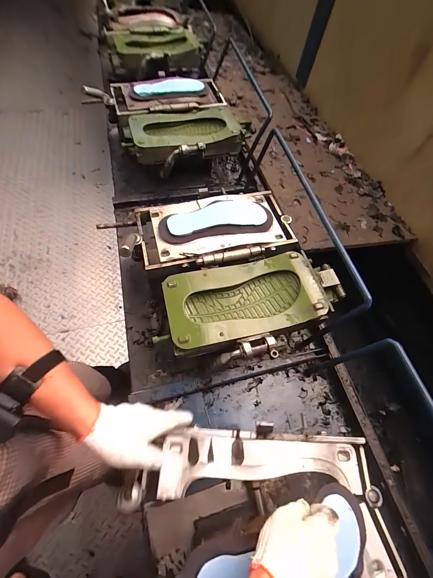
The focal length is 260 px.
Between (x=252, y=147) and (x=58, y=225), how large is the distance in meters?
1.298

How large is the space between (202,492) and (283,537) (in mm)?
261

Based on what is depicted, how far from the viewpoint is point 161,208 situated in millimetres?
672

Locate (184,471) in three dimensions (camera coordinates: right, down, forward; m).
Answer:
(-0.050, 0.289, 0.417)

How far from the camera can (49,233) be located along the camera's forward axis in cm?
159.7

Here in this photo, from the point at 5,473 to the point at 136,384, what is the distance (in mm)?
283

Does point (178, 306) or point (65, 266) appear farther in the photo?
point (65, 266)

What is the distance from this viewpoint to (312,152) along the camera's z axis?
1195 millimetres

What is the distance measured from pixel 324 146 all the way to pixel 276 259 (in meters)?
0.940

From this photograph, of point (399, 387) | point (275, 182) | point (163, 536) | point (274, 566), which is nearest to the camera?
point (274, 566)

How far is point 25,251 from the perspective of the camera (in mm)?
1514

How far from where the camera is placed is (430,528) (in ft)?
3.308

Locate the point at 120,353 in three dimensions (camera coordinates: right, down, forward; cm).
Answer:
(-47.4, 31.7, 130.4)

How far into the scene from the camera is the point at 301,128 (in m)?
1.324

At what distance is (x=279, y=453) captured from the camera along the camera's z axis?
0.427 meters

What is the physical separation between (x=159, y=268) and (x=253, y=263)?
21.8 centimetres

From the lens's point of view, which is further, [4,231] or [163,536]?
[4,231]

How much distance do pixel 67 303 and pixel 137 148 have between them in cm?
96.6

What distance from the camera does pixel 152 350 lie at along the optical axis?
26.13 inches

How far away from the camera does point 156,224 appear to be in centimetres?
65.4

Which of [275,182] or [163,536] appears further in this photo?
[275,182]

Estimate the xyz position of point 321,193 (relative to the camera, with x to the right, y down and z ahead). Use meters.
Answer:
(0.399, -0.363, 1.007)

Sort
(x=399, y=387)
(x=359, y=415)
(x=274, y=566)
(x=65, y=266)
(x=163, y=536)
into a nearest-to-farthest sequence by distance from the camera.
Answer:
(x=274, y=566), (x=163, y=536), (x=359, y=415), (x=399, y=387), (x=65, y=266)
